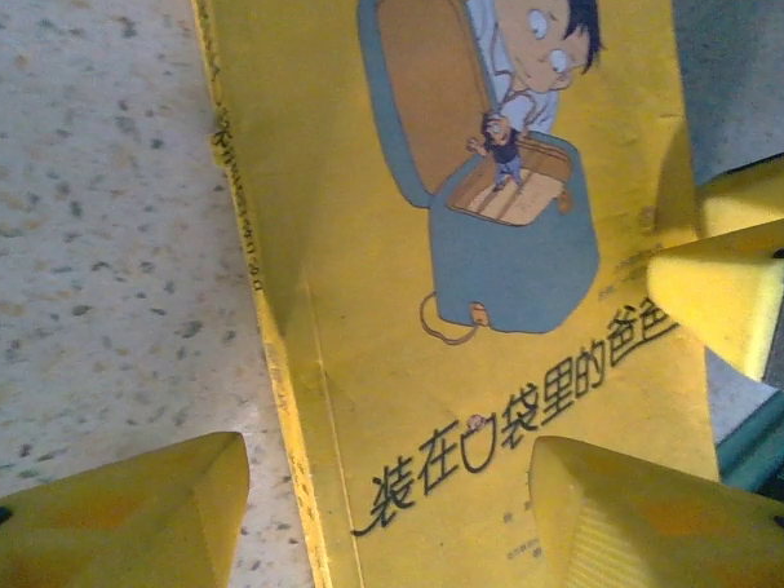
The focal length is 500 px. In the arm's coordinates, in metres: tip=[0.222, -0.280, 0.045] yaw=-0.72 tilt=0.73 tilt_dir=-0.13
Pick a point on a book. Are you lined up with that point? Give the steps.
Book: pixel (453, 151)
Where the gripper would land if it went straight down: (331, 426)
Offset right in the picture ≈ 0.033 m
Offset up in the picture ≈ 0.061 m
Picture right, in the arm's axes = (cos(yaw), sin(yaw)) = (cos(-0.72), sin(-0.72)) = (0.752, -0.659)
Picture up, in the arm's axes = (-sin(yaw), cos(yaw)) = (0.659, 0.752)
Move = offset right * picture right + offset up * picture up = 0.033 * (0.752, -0.659) + 0.061 * (0.659, 0.752) = (0.065, 0.024) m
Target = tip + move = (0.222, -0.280) + (0.065, 0.024) = (0.287, -0.256) m
Length of the move = sqrt(0.065^2 + 0.024^2) = 0.069 m
Lined up (within 0.02 m)? 0.069 >= 0.02, so no
